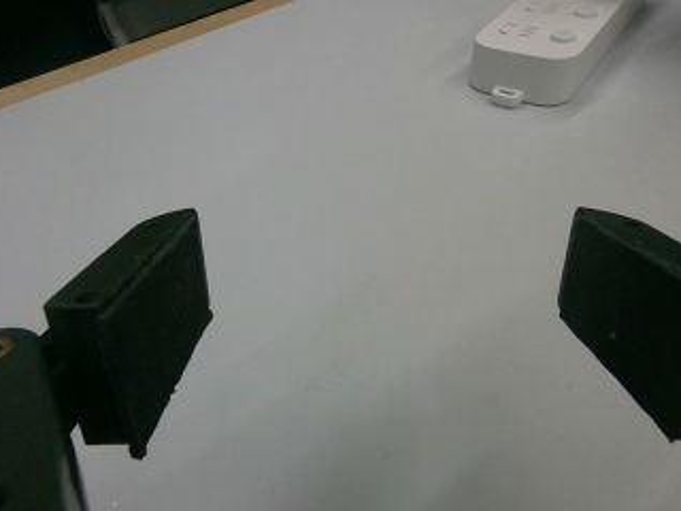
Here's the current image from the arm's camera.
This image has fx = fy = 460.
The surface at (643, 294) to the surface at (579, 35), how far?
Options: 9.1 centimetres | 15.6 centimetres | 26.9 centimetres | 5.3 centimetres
26.9 centimetres
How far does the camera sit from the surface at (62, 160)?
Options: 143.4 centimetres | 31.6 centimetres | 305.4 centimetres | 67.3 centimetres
31.6 centimetres
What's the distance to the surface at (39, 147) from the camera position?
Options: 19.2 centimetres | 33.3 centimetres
33.3 centimetres
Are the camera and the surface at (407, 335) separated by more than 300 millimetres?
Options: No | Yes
No
